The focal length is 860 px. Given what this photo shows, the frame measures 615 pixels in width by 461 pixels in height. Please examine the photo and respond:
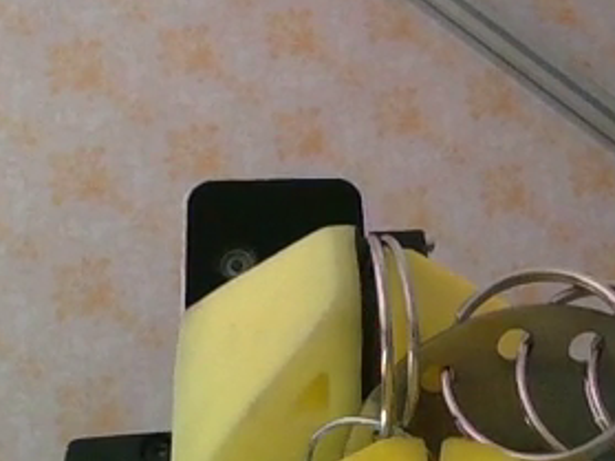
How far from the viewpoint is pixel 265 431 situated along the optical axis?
4.01 inches

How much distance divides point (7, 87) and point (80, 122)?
0.065m

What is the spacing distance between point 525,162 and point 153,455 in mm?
674

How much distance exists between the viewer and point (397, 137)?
2.581 feet

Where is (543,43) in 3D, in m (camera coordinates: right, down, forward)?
(0.223, -0.178, 0.786)

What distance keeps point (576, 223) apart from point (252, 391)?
739mm

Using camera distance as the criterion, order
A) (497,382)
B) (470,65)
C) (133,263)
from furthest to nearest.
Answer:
1. (470,65)
2. (133,263)
3. (497,382)

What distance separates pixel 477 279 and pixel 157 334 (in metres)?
0.278

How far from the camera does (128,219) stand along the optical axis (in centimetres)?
74.9

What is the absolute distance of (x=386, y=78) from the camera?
794 mm

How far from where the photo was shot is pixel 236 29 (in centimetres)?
78.5

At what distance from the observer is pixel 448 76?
801 millimetres

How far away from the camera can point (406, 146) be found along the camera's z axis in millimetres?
786

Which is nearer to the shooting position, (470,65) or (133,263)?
(133,263)

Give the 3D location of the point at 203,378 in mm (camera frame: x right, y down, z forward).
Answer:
(-13, 18, 114)

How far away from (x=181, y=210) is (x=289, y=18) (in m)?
0.201

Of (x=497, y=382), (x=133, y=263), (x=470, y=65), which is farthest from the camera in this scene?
(x=470, y=65)

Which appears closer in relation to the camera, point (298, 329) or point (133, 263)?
point (298, 329)

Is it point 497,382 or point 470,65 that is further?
point 470,65

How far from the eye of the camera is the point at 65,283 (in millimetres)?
735

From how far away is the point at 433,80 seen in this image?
79.8 centimetres

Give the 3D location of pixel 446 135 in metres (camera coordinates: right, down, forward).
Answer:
(0.130, -0.089, 0.792)

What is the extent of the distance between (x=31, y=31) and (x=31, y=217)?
16.0cm
